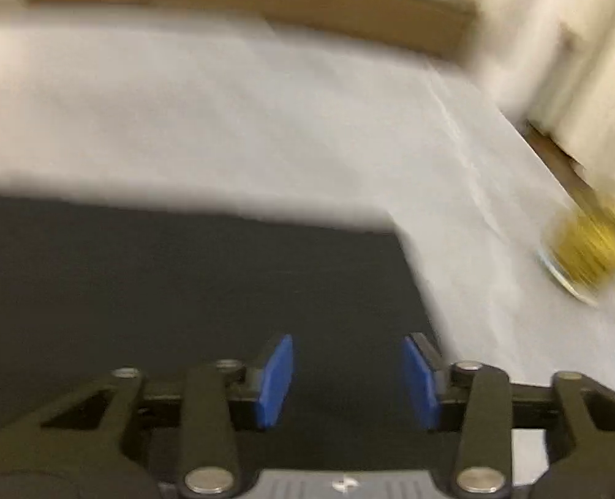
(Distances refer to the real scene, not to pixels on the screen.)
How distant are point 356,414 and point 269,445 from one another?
0.042 metres

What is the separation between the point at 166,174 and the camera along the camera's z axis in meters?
0.328

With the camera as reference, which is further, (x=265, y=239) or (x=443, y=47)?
(x=443, y=47)

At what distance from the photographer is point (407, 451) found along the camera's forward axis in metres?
0.185

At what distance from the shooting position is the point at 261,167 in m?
0.358

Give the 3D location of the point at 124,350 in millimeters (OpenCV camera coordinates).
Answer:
(-92, 50, 218)

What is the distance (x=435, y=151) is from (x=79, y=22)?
473 millimetres

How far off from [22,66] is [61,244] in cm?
28.7

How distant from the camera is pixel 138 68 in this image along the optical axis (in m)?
0.439

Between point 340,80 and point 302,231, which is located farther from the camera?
point 340,80

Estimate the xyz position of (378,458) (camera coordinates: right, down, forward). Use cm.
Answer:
(2.8, 8.8, 18.0)

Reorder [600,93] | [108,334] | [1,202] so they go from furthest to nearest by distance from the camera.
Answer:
1. [600,93]
2. [1,202]
3. [108,334]

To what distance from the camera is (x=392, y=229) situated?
1.113 ft

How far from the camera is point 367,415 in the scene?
0.195 m

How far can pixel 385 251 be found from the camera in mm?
319

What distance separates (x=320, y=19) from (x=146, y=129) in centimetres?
137.2

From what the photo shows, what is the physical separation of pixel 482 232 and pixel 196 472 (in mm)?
346

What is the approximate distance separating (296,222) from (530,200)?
25.0 centimetres

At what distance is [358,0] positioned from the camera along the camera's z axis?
148.1 cm

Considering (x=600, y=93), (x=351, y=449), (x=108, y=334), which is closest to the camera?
(x=351, y=449)

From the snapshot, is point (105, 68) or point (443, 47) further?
point (443, 47)

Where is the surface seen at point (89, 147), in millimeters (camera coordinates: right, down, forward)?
(-171, -79, 331)

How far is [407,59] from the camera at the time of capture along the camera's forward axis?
629 millimetres
